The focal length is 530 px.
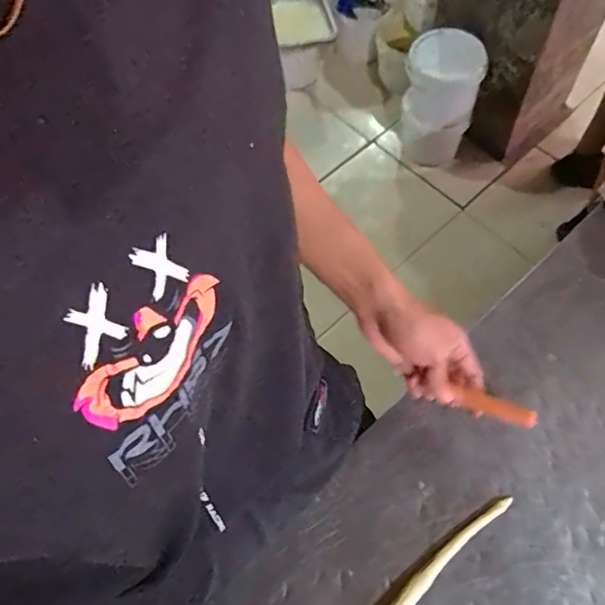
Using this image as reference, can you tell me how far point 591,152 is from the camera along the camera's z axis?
1636 mm

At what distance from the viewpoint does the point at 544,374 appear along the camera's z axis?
1.824 feet

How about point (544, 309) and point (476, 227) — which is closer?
point (544, 309)

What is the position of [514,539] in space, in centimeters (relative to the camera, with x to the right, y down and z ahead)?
(20.2, 22.8, 46.7)

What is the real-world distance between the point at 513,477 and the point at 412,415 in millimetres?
118

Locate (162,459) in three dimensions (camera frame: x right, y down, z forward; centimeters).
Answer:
(-6.6, 7.6, 25.7)

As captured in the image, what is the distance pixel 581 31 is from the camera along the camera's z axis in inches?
63.12

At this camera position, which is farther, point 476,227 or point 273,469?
point 476,227

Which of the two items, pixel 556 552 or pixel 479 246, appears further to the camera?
pixel 479 246

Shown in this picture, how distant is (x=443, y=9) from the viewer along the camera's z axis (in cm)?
169.7

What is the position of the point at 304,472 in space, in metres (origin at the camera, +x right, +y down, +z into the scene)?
(0.002, 0.141, 0.427)

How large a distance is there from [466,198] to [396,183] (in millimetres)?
247

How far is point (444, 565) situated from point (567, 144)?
1714mm

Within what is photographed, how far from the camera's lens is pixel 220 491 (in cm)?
33.7

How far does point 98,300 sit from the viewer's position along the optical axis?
197 mm

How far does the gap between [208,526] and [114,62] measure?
0.902 feet

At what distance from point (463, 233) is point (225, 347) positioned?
158.7 cm

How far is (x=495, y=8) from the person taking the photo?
149.5cm

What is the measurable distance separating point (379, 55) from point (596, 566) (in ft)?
6.335

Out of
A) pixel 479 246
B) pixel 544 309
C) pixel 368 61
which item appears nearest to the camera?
pixel 544 309

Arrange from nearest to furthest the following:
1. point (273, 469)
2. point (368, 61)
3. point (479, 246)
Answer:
1. point (273, 469)
2. point (479, 246)
3. point (368, 61)

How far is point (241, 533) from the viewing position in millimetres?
384

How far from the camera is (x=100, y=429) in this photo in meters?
0.218
